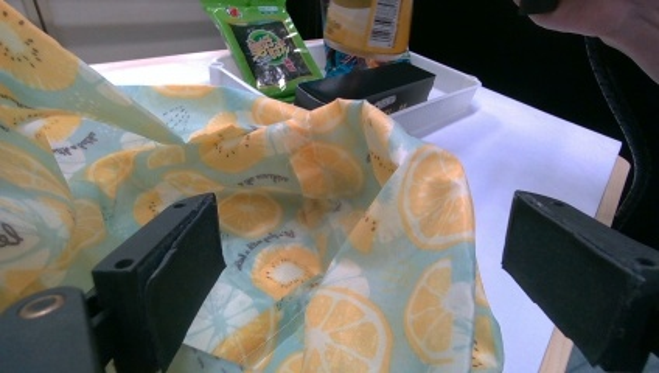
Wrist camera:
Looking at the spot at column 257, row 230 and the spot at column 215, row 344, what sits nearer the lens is the spot at column 215, row 344.
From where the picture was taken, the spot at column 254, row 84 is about 37.8 cm away.
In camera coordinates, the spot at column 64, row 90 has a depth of 15.0 cm.
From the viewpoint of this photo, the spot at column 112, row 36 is 134.4 cm away.
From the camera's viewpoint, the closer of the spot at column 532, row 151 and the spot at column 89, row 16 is the spot at column 532, row 151.
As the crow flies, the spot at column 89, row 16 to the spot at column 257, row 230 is 149.5 cm.
